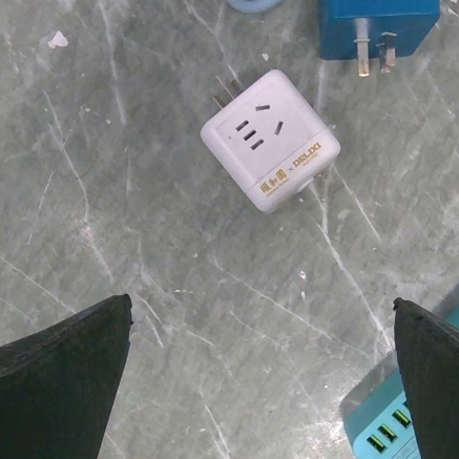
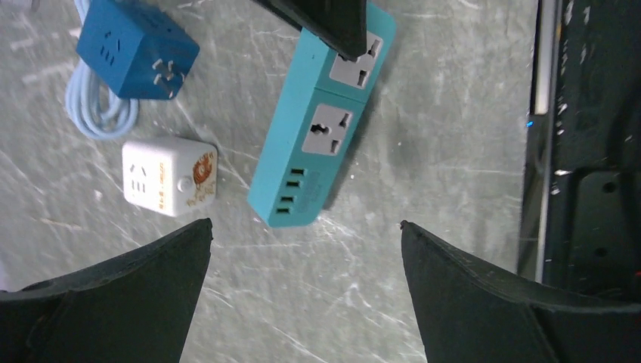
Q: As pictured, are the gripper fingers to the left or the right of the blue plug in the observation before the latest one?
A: left
